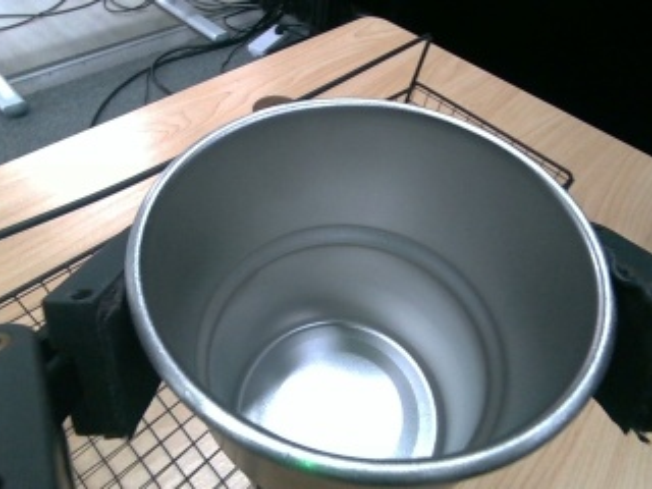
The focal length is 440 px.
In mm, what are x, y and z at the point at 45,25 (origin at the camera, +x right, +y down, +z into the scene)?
(-1095, -857, 1736)

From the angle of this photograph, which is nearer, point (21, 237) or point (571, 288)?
point (571, 288)

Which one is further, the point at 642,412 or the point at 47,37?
the point at 47,37

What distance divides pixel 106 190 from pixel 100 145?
233 millimetres

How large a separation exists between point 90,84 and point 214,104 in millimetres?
1361

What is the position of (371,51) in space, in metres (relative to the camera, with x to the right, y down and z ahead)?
(0.056, -0.234, 0.534)

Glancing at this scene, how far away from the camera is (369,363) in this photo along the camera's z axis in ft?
0.435

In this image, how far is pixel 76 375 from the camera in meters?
0.073

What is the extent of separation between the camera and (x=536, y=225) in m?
0.094

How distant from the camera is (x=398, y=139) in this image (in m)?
0.108

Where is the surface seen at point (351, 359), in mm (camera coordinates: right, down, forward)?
(8, 35, 133)

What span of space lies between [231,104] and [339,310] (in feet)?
1.184

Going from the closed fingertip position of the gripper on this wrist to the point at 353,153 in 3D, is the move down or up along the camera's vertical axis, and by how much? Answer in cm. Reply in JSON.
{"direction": "up", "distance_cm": 2.5}

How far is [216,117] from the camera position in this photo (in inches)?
16.93

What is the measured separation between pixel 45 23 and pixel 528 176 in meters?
2.189

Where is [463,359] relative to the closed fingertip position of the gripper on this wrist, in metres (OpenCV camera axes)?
(0.024, 0.028, 0.002)

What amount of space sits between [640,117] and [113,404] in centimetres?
86.8

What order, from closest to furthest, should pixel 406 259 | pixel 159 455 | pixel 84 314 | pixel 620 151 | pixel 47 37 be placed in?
pixel 84 314 → pixel 406 259 → pixel 159 455 → pixel 620 151 → pixel 47 37

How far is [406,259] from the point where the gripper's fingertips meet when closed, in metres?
0.017

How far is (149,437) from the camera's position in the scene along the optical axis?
24.6cm

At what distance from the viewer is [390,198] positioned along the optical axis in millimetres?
118

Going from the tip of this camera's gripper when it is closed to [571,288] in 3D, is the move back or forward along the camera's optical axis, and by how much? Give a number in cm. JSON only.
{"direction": "back", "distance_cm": 2.8}

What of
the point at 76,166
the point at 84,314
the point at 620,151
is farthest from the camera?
the point at 620,151

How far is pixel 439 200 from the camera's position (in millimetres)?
112

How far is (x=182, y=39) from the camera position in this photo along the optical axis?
1761 mm

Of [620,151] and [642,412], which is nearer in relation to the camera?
[642,412]
